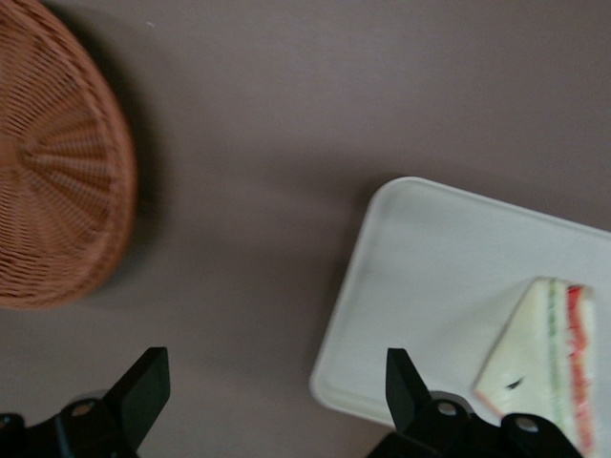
Estimate depth: the point at column 481, row 364. Round it. Answer in a sentence. The point at column 481, row 364 sits about 38 cm away.
Estimate depth: the reddish-brown wicker basket. Round it. Tell me briefly. About 35 cm from the camera.
At what distance from the camera does the point at column 73, row 170 appear? Round it. Tell me briefly. Roughly 35 cm.
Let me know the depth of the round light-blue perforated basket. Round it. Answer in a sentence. I'd need a view that shows the round light-blue perforated basket, and this one doesn't.
Distance of the point at column 368, row 279 relative to the sandwich located at column 544, row 353? Round it. Tell me briefly. Best guess: 19 cm.
Give a pixel on any tray, and its distance along the optical axis in cm. column 430, row 277, 36 cm
